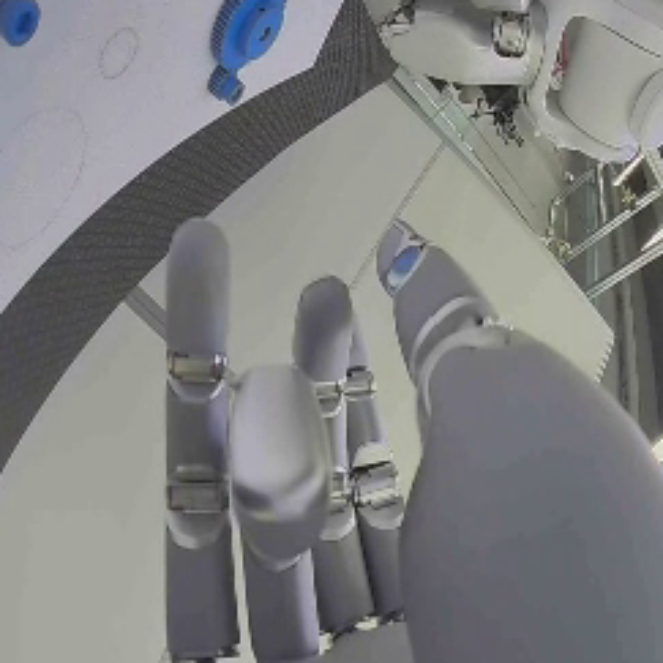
the point at x=175, y=66 depth estimate (centimeters):
21.8
the point at x=186, y=129 depth estimate (centimeters):
28.6
the point at x=249, y=85 depth estimate (centimeters):
32.4
